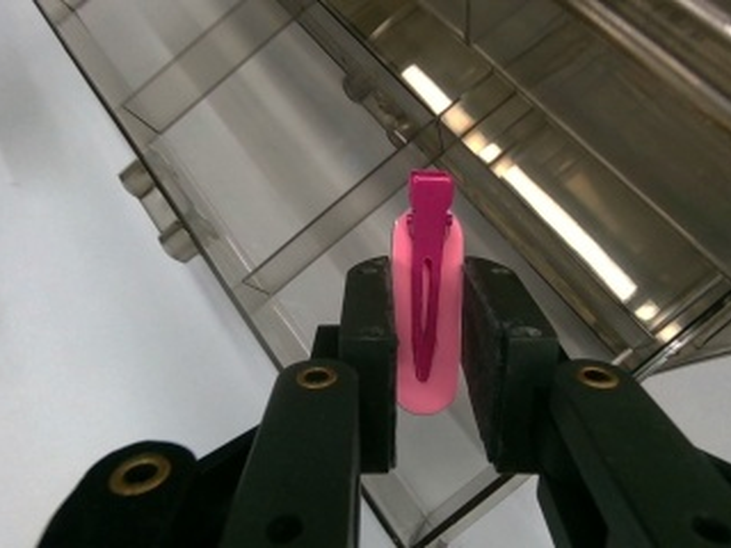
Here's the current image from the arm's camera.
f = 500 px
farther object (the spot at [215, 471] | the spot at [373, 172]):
spot at [373, 172]
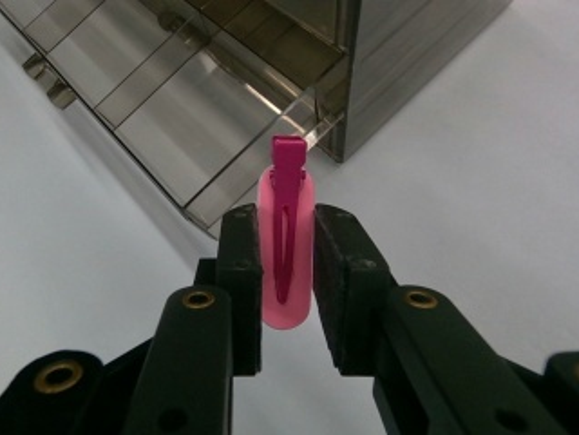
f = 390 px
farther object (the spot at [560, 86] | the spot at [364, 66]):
spot at [560, 86]
